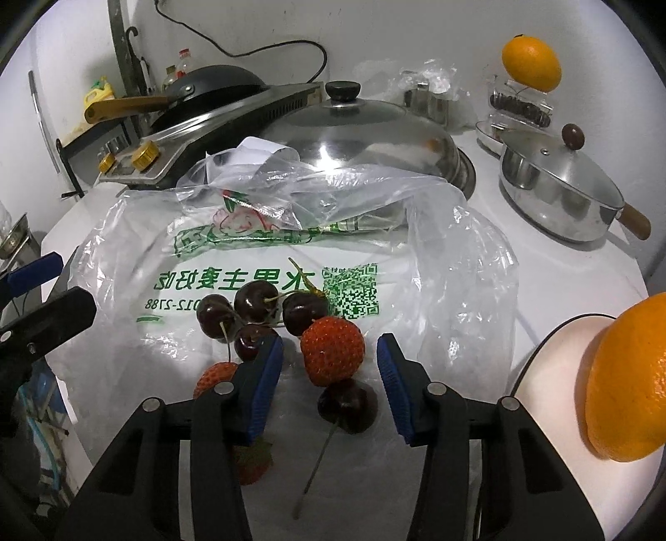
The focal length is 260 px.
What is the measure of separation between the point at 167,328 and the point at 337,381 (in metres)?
0.137

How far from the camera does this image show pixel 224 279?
0.192 meters

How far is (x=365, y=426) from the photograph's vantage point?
0.100 m

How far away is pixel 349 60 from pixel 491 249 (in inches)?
21.26

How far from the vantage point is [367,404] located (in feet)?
0.340

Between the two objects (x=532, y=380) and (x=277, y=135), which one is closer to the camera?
(x=532, y=380)

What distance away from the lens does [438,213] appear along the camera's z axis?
0.123 m

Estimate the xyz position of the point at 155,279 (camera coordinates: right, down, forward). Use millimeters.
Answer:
(-161, 6, 199)

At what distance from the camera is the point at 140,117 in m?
0.703

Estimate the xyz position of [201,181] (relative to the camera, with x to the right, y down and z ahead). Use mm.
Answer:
(-111, -79, 194)

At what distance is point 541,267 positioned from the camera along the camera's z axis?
0.538ft

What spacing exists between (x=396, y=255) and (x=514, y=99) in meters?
0.341

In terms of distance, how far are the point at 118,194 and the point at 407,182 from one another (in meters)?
0.572

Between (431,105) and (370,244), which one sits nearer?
(370,244)

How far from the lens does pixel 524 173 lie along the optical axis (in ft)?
0.579

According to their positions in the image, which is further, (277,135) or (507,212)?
(277,135)

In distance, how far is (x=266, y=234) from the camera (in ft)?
0.673
